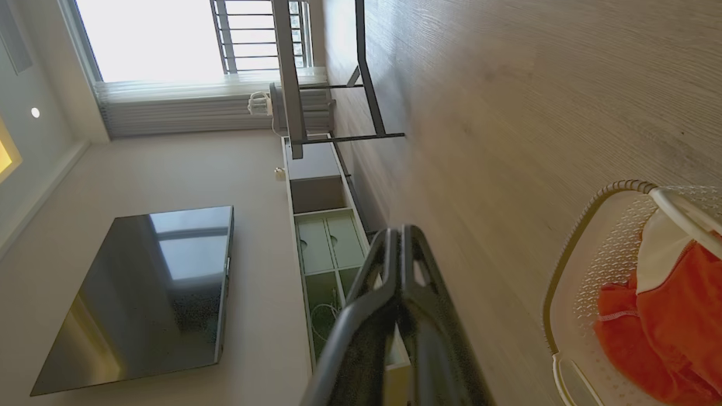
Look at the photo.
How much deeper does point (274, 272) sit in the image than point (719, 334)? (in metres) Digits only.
1.920
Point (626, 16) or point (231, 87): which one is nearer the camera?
point (626, 16)
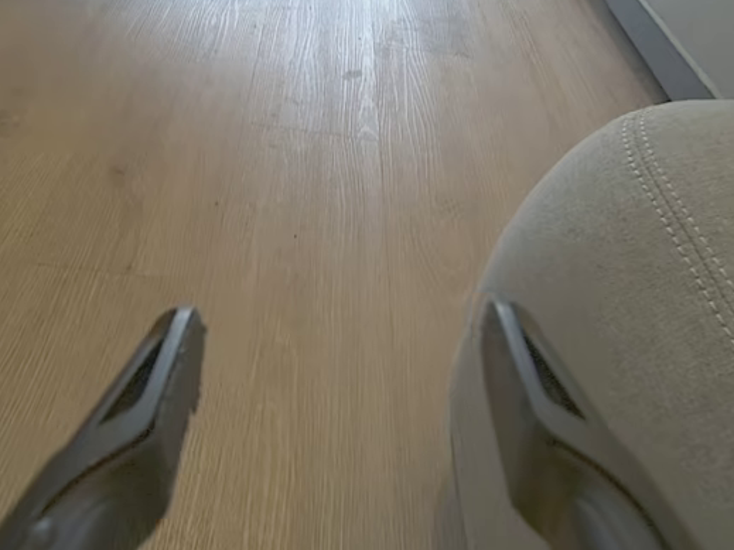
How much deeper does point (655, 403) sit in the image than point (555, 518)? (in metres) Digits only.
0.180
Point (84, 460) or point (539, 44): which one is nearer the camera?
point (84, 460)
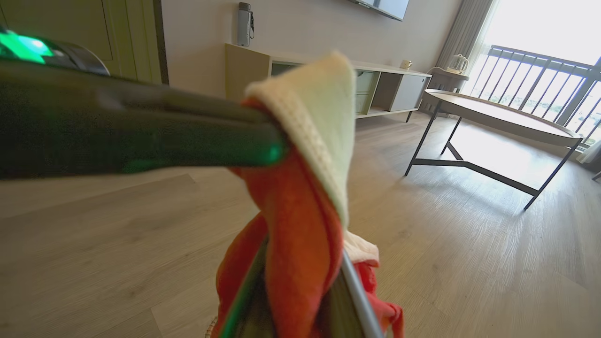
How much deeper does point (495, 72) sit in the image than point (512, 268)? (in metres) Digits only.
2.123
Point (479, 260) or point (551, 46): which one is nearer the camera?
point (479, 260)
